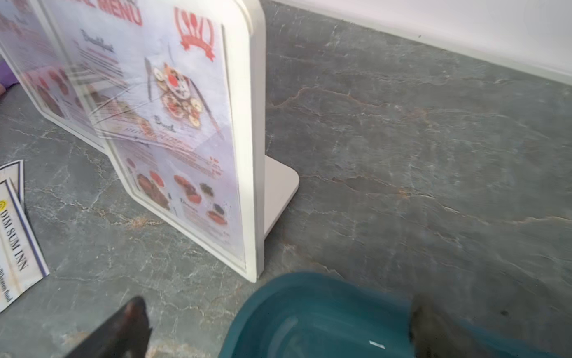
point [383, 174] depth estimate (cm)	28.8
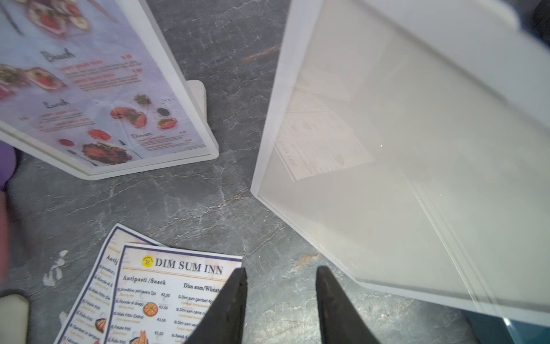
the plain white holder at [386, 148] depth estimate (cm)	7.9
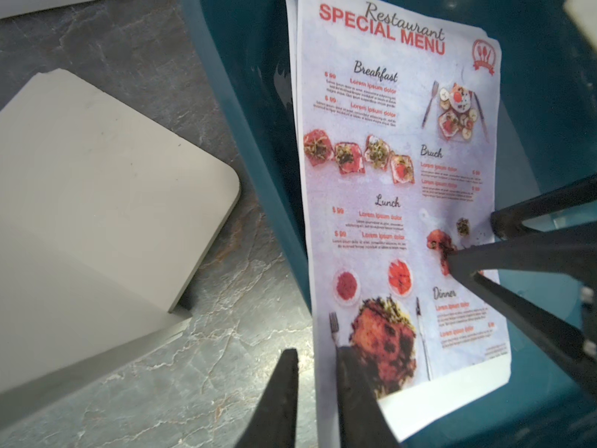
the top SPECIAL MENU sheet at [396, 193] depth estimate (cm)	14.5
